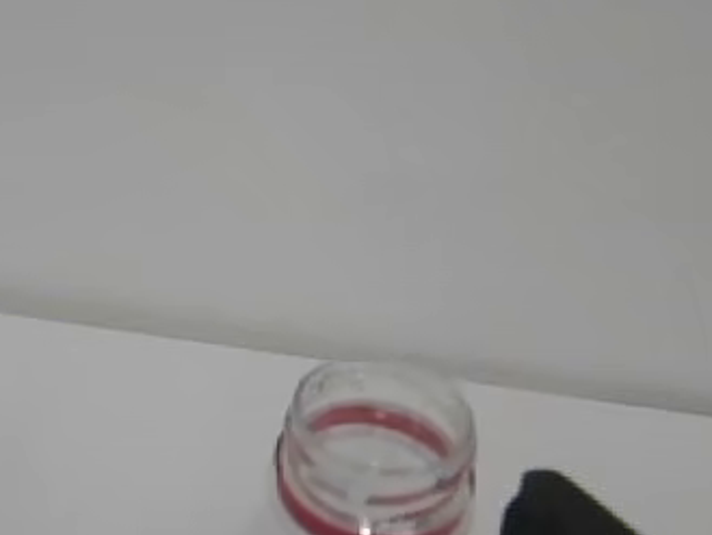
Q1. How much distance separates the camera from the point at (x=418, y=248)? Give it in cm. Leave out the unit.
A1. 50.1

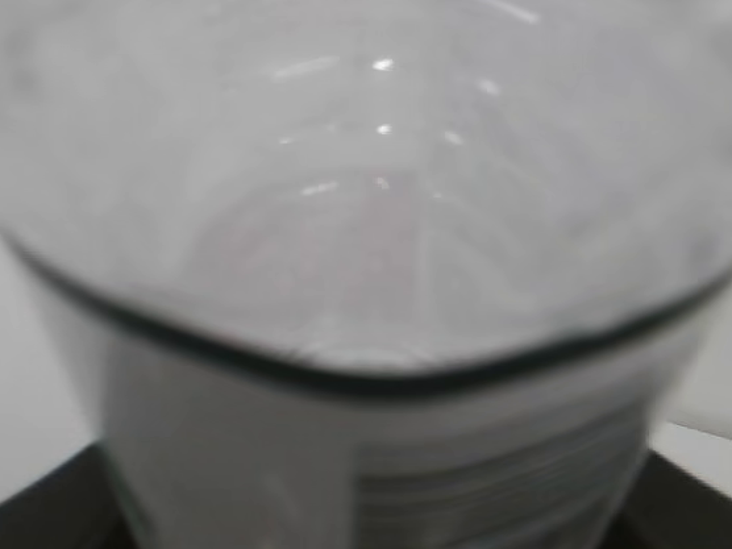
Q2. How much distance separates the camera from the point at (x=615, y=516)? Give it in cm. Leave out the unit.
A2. 7.1

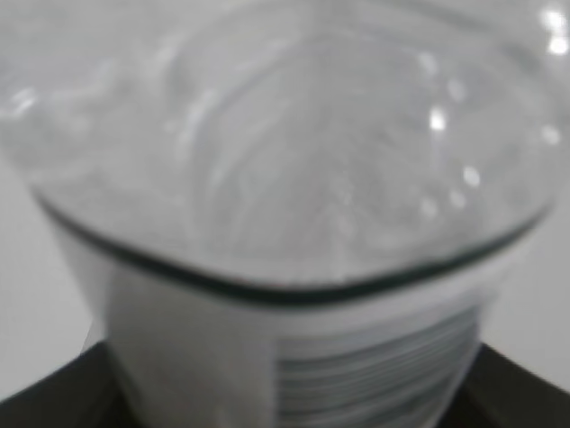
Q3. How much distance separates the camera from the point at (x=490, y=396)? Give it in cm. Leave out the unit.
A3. 6.7

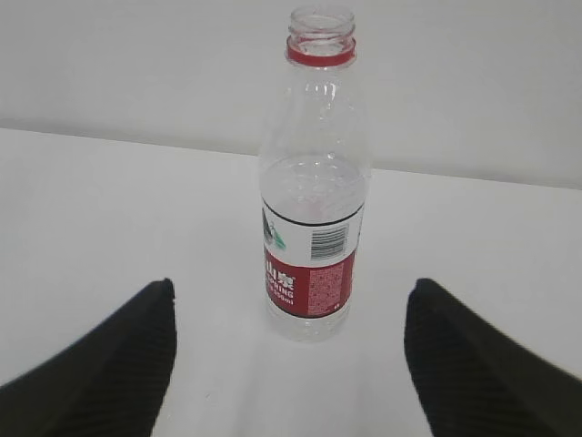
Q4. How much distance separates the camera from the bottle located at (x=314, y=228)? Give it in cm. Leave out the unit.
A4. 24.7

